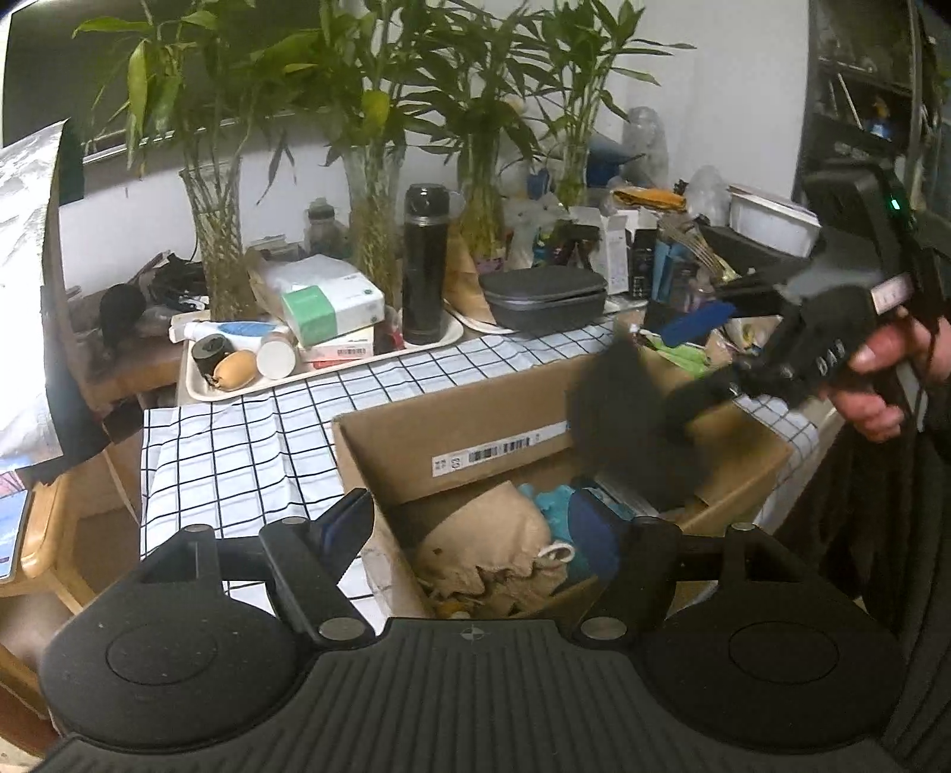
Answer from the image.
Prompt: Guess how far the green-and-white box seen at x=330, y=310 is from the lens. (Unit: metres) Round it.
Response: 0.56 m

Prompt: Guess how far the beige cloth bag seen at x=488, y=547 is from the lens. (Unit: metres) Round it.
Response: 0.24 m

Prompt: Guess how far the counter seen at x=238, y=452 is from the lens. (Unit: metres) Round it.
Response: 0.44 m

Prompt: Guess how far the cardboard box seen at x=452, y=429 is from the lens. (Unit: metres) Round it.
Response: 0.29 m

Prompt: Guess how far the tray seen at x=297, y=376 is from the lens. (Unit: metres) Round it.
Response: 0.55 m

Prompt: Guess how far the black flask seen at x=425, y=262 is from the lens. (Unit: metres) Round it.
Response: 0.59 m

